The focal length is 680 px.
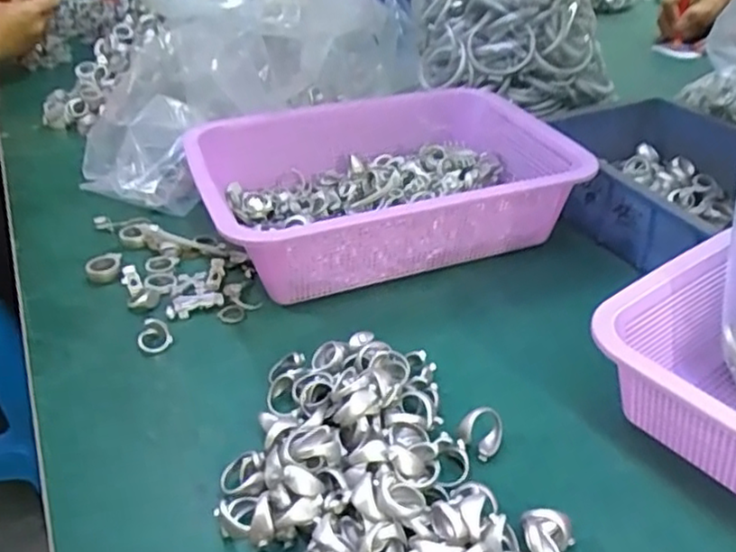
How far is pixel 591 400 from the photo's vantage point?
42.5cm

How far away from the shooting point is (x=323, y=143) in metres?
0.637

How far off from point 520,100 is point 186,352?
0.461m

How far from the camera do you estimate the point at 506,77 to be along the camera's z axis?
0.721 m

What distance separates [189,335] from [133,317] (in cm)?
4.8

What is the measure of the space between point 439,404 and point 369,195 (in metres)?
0.227

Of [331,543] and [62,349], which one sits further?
[62,349]

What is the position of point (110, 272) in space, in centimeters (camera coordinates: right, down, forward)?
(-20.1, -0.3, 54.5)

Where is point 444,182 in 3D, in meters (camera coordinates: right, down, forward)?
(0.065, -0.079, 0.573)

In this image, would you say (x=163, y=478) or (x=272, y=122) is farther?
(x=272, y=122)

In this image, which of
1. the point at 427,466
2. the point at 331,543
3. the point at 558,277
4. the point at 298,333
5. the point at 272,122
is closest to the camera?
the point at 331,543

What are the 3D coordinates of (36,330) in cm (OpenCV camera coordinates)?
(-23.7, 3.9, 50.2)

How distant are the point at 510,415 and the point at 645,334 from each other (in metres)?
0.097

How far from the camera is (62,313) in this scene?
51.7 centimetres

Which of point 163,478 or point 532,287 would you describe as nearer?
point 163,478

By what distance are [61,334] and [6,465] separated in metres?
0.800

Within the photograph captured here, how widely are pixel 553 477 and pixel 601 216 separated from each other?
273 mm

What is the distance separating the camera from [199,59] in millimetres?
689

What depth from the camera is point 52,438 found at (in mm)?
412

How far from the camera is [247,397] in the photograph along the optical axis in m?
0.430

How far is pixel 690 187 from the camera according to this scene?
23.76 inches

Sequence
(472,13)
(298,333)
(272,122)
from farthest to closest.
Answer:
(472,13) > (272,122) > (298,333)

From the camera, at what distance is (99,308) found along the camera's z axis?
51.9 cm
